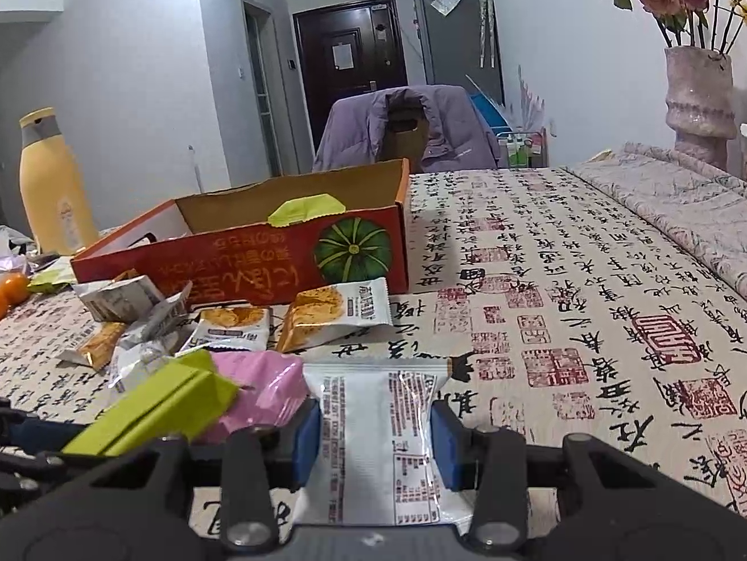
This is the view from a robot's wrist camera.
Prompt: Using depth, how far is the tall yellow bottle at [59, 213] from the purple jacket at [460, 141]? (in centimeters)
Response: Estimated: 108.6 centimetres.

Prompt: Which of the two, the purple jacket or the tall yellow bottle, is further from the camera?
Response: It would be the purple jacket.

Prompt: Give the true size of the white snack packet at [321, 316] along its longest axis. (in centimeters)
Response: Roughly 7.6 centimetres.

